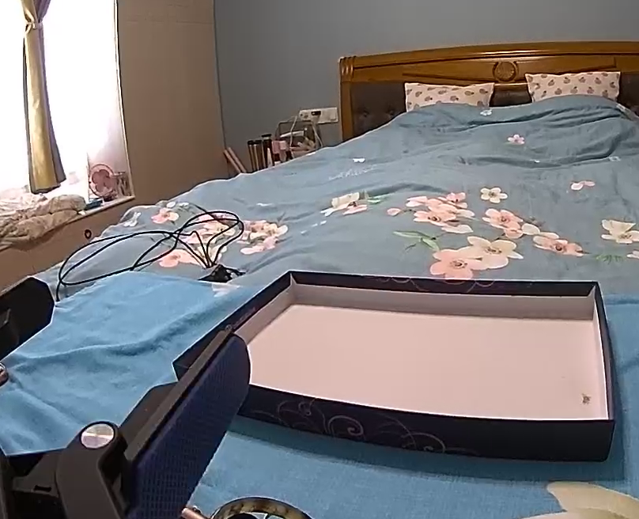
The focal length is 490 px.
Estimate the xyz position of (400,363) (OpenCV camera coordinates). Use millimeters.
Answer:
(60, 81, 369)

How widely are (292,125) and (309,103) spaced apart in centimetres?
17.1

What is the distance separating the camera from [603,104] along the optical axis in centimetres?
169.6

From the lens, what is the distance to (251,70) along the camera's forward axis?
2902 mm

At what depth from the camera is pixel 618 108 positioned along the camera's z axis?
5.488 feet

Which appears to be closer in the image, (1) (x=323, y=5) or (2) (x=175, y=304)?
(2) (x=175, y=304)

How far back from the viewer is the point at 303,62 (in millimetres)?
2704

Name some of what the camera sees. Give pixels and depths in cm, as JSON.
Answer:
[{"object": "shallow dark box", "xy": [441, 430], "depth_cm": 26.1}]

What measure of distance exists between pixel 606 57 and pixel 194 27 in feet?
7.895

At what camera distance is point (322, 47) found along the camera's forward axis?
2.613 metres

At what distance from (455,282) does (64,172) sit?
8.520 ft

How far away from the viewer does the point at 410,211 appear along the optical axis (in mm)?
859

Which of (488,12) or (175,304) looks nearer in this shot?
(175,304)

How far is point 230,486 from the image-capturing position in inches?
10.61

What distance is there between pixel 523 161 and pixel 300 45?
1.788 m

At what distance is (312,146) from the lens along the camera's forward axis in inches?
108.61

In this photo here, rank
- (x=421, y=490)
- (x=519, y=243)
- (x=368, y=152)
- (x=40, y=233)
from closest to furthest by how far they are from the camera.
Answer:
(x=421, y=490) → (x=519, y=243) → (x=368, y=152) → (x=40, y=233)

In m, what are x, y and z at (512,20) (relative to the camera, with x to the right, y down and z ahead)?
(0.913, -1.186, 2.055)
